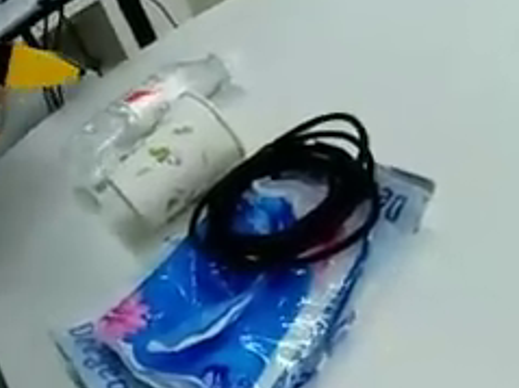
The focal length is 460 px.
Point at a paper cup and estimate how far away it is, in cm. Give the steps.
Location: (192, 148)
Edges: (127, 203), (221, 117)
Apparent size = sqrt((221 - 127)^2 + (203 - 117)^2) = 127 px
Physical size ≈ 8.3 cm
Distance from the camera = focal length * physical size / apparent size = 460 * 8.3 / 127 = 30.1 cm
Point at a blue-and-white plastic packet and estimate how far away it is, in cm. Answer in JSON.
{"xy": [224, 341], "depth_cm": 21.6}
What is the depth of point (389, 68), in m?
0.376
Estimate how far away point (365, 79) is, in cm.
37.0
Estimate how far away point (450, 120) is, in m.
0.310
